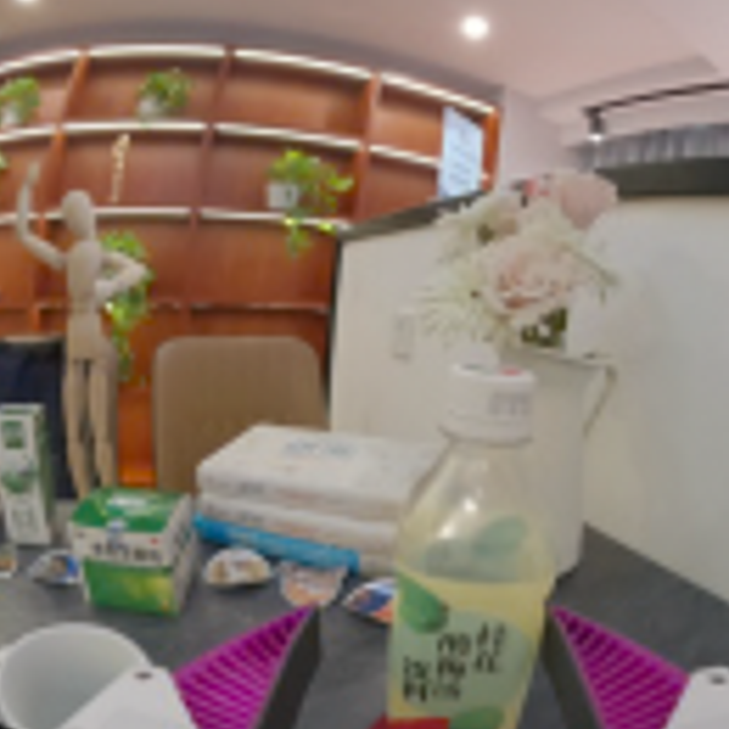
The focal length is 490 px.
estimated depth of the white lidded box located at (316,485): 16.2 inches.
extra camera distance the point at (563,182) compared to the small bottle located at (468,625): 11.1 inches.
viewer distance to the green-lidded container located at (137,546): 12.1 inches.
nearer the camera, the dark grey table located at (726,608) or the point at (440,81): The dark grey table located at (726,608).
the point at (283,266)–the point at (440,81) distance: 54.4 inches.
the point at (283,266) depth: 96.3 inches.
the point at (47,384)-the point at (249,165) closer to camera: The point at (47,384).
